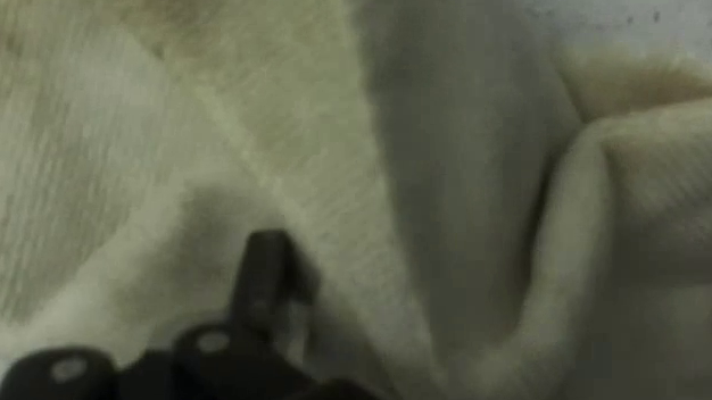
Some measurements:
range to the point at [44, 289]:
15.9 cm.
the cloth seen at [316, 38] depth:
13.0 cm.
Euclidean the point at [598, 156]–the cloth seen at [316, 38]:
6.0 cm.
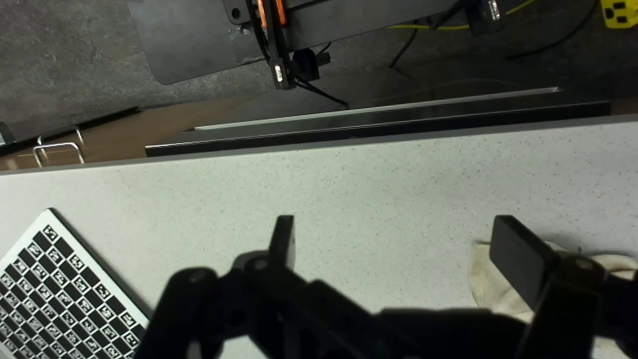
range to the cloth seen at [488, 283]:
41.4 cm.
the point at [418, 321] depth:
9.3 cm.
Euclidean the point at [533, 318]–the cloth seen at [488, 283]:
36.8 cm.
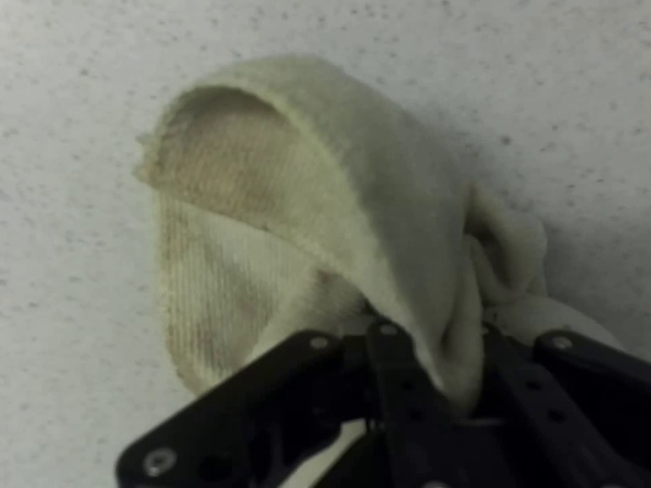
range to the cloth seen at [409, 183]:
13.0 cm.
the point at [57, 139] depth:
16.4 cm.
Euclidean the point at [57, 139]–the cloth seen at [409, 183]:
11.8 cm.
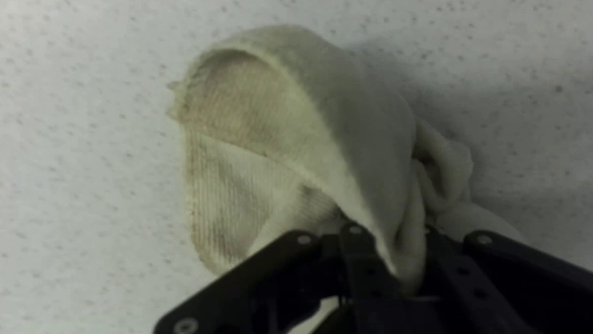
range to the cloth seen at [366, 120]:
12.9 cm.
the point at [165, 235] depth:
19.0 cm.
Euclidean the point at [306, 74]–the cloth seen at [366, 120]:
2.6 cm.
